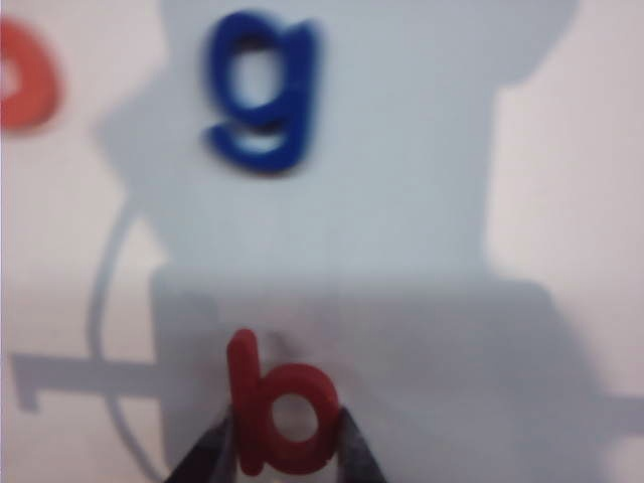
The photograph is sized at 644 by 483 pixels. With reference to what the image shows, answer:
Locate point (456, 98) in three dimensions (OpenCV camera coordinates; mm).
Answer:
(26, -29, 94)

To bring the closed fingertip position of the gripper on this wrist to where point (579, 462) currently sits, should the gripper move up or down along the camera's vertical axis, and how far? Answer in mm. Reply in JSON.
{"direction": "down", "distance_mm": 18}

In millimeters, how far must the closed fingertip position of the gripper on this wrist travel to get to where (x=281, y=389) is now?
6

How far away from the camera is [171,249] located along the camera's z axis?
0.357 feet

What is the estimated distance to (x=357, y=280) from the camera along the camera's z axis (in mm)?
107

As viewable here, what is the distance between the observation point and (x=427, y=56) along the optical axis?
9.3 centimetres

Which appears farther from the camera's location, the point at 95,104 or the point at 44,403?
the point at 44,403

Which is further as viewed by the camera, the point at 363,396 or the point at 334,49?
the point at 363,396

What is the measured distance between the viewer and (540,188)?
9.7 centimetres

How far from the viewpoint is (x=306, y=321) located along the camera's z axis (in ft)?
0.363

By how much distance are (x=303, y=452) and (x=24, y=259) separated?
82 millimetres

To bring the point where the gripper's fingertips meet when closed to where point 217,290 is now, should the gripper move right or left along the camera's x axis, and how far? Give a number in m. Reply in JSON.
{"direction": "left", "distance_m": 0.018}

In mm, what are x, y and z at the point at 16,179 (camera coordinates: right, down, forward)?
(-73, -14, 108)

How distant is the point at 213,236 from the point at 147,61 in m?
0.040

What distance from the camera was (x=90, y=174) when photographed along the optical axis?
0.106 meters

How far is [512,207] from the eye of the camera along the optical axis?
99mm

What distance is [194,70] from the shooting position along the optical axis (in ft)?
0.320

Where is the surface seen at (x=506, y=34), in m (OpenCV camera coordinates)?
(0.035, -0.040, 0.090)

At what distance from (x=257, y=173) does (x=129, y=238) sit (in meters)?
0.035

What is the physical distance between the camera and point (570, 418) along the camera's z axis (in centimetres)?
11.1

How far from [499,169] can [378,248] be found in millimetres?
31

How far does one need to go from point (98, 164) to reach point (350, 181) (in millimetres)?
58

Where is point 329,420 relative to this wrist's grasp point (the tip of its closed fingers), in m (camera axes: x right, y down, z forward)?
(0.009, 0.000, 0.000)

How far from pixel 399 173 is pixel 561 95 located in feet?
0.115
